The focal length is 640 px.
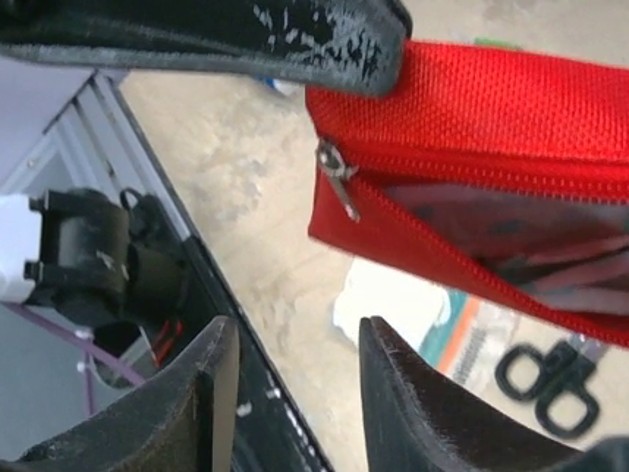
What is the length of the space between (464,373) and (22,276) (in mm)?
291

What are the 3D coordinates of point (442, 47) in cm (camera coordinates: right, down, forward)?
(2.4, -3.5, 12.1)

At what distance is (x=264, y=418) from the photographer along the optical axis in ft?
1.547

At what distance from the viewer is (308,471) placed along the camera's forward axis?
0.441 meters

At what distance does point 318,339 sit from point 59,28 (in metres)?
0.369

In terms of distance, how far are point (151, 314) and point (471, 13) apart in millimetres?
340

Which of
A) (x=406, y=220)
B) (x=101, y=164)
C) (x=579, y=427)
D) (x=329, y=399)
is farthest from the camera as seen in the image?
(x=101, y=164)

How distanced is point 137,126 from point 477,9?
1.158 ft

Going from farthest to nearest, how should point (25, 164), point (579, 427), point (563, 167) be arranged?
point (25, 164)
point (579, 427)
point (563, 167)

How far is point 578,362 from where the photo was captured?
37.2 cm

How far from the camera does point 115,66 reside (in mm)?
124

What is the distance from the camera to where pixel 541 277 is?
0.144m

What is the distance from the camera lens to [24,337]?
2.103 feet

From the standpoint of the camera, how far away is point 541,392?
37.7 cm

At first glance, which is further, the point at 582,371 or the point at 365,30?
the point at 582,371

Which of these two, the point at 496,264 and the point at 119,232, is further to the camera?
the point at 119,232

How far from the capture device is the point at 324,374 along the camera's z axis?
46.0 cm

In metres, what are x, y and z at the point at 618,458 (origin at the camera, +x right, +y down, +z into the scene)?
(0.016, 0.012, 0.034)

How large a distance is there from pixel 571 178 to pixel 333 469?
1.214ft

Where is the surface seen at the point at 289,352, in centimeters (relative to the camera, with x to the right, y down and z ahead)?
(-1.9, 8.9, 48.0)

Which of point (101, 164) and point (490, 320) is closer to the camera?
point (490, 320)

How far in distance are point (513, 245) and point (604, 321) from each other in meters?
0.026

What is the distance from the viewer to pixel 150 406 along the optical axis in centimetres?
9.0
